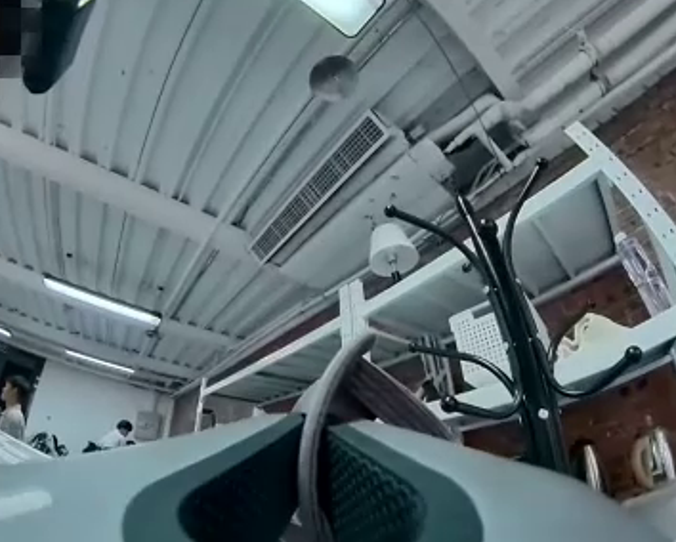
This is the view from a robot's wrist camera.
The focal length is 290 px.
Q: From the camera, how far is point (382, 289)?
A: 2038 mm
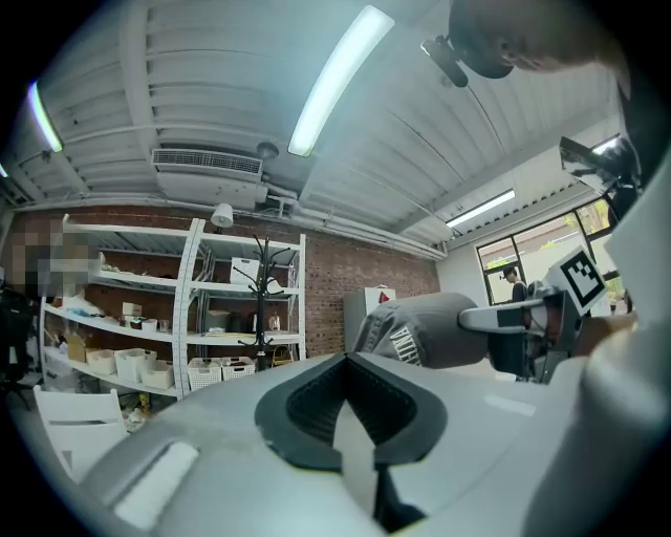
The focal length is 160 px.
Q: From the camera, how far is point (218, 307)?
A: 1467 mm
